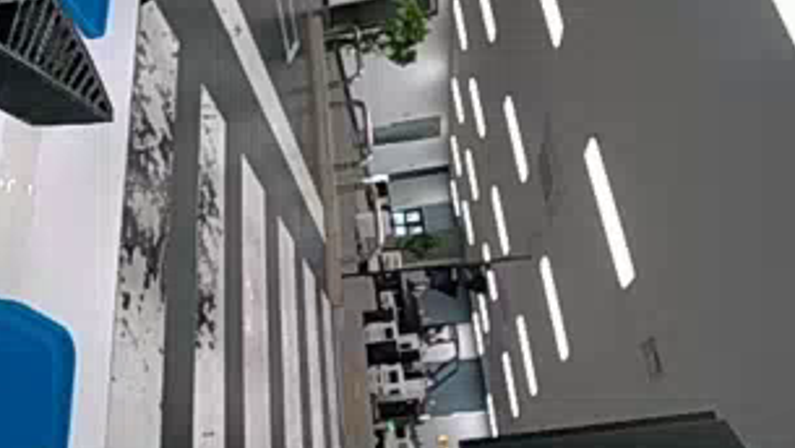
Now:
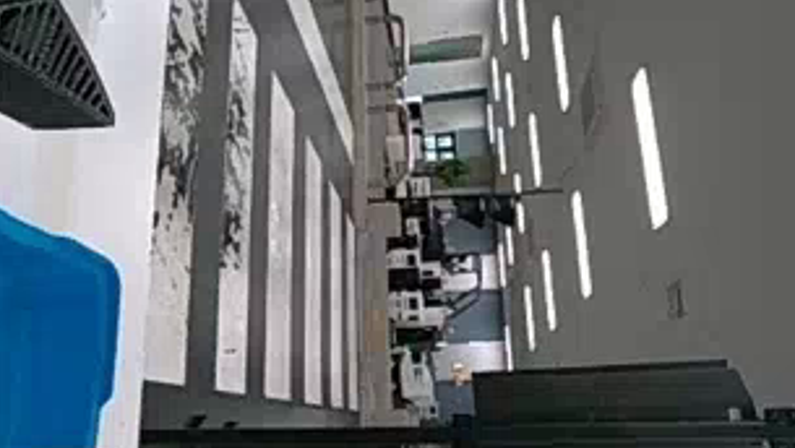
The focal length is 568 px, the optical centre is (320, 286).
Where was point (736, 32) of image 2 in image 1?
[674, 102]
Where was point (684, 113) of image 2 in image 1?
[637, 177]
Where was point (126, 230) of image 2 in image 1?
[85, 298]
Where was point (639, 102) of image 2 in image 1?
[594, 170]
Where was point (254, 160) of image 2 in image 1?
[226, 239]
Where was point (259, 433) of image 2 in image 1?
out of view
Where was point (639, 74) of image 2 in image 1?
[591, 143]
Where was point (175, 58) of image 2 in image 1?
[145, 143]
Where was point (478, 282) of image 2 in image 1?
[456, 352]
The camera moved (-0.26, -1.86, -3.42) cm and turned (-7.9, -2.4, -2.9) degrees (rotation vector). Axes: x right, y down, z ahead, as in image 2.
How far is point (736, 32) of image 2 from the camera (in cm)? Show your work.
Match in image 1: (674, 102)
Lens distortion: small
Corrected for the turn = (674, 102) rotated by (7.9, 2.4, 2.9) degrees = (741, 25)
Parallax in y = 25 - 32 = -7 px, too small to triangulate
Estimated depth ≈ 309.7 cm
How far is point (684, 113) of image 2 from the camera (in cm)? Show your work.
Match in image 1: (637, 177)
Lens distortion: small
Corrected for the turn = (637, 177) rotated by (7.9, 2.4, 2.9) degrees = (689, 107)
Parallax in y = 107 - 113 = -6 px, too small to triangulate
Estimated depth ≈ 369.9 cm
